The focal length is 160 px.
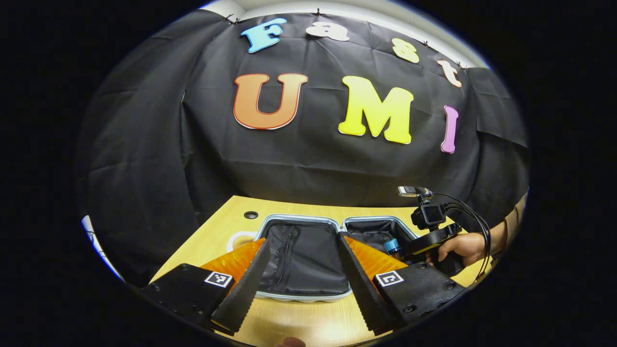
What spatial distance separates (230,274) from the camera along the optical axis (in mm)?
70

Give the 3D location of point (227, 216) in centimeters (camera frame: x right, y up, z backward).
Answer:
(-27.2, -15.8, -45.0)

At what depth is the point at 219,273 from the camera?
0.208 ft

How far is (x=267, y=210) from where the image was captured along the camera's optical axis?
540 mm

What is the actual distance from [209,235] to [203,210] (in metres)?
0.347

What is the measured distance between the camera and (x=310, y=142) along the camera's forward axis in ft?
1.833

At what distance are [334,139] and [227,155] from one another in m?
0.428

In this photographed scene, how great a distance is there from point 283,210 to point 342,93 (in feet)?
1.830

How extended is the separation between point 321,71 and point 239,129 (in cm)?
42.6

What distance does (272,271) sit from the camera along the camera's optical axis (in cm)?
24.4

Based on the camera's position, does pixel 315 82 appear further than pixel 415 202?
No

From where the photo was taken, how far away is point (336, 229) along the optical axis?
38.8 cm

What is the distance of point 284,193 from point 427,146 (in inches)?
28.10

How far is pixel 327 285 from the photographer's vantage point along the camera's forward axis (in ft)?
0.713

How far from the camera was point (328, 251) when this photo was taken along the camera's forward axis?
320 millimetres

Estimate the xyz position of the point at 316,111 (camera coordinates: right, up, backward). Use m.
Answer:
(0.033, 0.272, -0.523)

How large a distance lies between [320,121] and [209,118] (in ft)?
1.489

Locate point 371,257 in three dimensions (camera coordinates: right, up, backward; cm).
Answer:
(5.0, -7.3, -9.6)

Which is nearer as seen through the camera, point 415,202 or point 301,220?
point 301,220

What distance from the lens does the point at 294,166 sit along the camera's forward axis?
0.582 meters

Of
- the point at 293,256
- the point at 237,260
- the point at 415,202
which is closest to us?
the point at 237,260

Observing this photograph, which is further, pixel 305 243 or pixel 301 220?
pixel 301 220

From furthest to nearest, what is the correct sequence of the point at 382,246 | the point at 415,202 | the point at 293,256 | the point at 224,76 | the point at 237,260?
the point at 415,202, the point at 224,76, the point at 382,246, the point at 293,256, the point at 237,260
